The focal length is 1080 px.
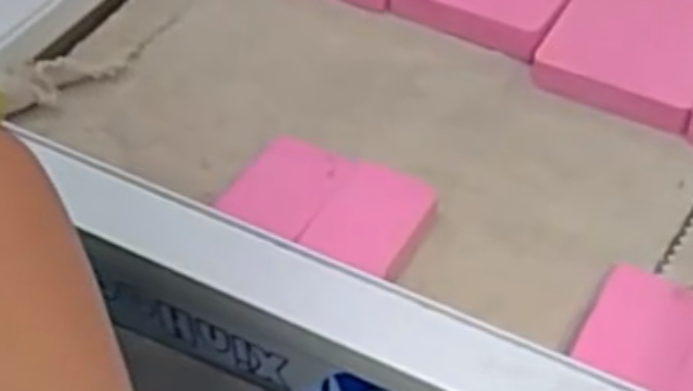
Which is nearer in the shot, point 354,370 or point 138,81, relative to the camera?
point 354,370

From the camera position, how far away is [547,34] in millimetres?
612

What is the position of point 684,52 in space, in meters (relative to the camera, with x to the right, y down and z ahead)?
(0.193, -0.081, 0.601)

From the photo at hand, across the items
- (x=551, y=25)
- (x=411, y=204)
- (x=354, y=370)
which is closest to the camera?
(x=354, y=370)

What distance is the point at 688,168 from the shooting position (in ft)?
1.86

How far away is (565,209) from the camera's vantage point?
54.8 centimetres

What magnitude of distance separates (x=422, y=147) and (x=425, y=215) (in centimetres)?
6.0

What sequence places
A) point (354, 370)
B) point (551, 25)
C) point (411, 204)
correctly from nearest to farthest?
point (354, 370)
point (411, 204)
point (551, 25)

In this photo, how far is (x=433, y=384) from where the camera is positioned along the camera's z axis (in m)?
0.43

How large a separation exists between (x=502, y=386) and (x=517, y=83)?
24.1 centimetres

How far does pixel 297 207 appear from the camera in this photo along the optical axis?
550mm

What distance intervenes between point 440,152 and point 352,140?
0.05 meters

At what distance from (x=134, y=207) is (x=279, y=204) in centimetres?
8.0

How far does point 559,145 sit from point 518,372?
7.13 inches

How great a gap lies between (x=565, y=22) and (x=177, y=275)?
0.28m

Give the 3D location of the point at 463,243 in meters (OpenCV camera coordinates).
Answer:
(0.059, 0.024, 0.539)

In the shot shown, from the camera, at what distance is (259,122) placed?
0.60m

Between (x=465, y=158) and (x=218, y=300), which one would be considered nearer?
(x=218, y=300)

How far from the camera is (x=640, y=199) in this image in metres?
0.55

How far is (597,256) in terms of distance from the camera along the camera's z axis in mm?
531

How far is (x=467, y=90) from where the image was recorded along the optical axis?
611 mm

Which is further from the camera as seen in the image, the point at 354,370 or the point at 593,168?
the point at 593,168

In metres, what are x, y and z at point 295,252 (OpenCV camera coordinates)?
(-0.022, 0.025, 0.484)
